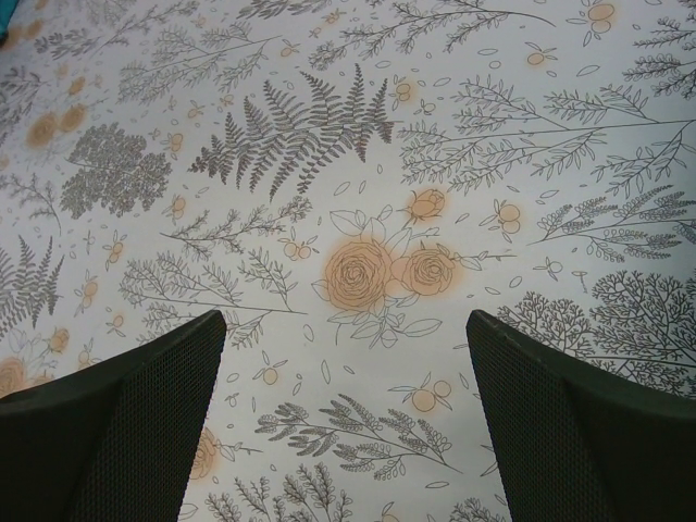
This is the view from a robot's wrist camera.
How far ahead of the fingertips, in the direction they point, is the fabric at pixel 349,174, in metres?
0.134 metres.
